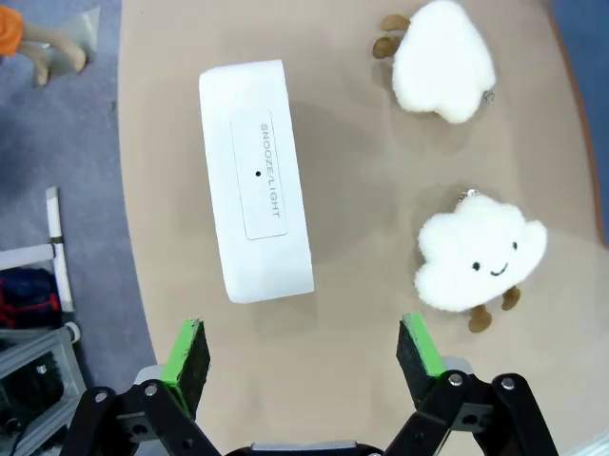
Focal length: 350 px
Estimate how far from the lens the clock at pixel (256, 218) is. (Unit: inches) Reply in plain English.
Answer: From where the picture was taken, the clock at pixel (256, 218) is about 6.8 inches away.
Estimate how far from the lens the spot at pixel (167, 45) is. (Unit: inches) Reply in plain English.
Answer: From where the picture was taken, the spot at pixel (167, 45) is about 9.2 inches away.
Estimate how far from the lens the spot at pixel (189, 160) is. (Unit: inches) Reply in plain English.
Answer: From where the picture was taken, the spot at pixel (189, 160) is about 9.4 inches away.
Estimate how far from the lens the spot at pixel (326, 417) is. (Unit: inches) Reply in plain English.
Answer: From where the picture was taken, the spot at pixel (326, 417) is about 10.0 inches away.
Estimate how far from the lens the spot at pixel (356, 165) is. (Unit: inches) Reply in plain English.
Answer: From where the picture was taken, the spot at pixel (356, 165) is about 9.4 inches away.
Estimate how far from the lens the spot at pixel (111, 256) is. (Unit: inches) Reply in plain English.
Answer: From where the picture was taken, the spot at pixel (111, 256) is about 46.0 inches away.
